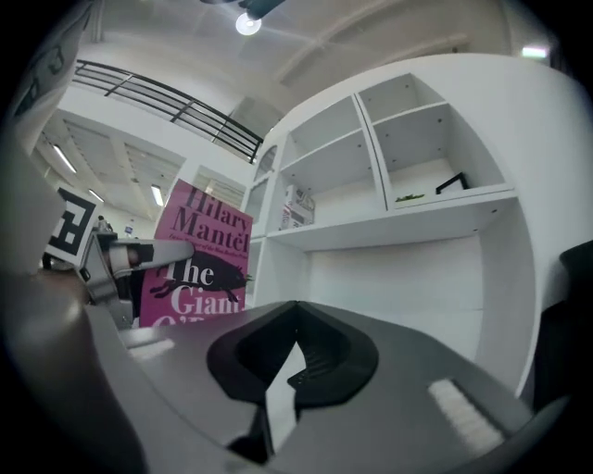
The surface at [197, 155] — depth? About 1.525 metres.
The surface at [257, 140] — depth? About 2.485 metres.
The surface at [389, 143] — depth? About 0.382 metres.
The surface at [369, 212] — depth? About 0.525 metres.
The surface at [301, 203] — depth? About 0.643 metres.
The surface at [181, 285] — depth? About 0.145 metres.
